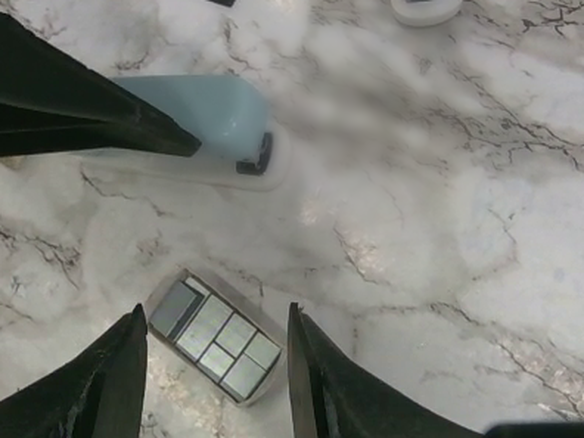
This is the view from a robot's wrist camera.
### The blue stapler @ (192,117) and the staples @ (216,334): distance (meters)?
I get 0.087 m.

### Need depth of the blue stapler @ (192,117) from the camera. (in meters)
Somewhere near 0.209 m.

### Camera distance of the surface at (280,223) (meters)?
Maybe 0.246 m.

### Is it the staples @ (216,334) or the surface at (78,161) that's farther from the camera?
It's the surface at (78,161).

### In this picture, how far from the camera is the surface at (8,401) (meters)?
I'd say 0.087 m.

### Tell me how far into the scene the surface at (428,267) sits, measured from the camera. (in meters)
Close to 0.230 m.

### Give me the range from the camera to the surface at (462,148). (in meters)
Depth: 0.240 m.

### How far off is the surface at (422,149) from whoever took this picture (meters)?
0.242 m from the camera.

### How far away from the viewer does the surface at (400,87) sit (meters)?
Maybe 0.251 m.

